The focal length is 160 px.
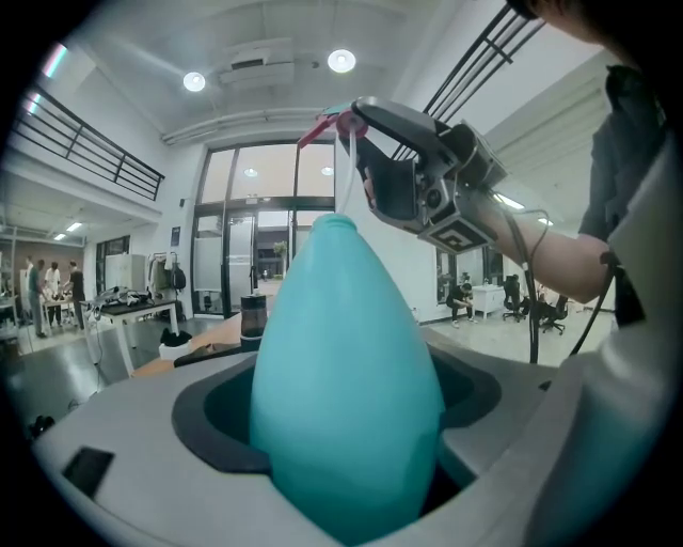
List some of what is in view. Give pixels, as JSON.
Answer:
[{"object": "spray bottle", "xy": [347, 396]}]

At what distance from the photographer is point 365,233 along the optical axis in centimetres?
252.3

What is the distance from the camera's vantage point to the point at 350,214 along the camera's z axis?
2.492m
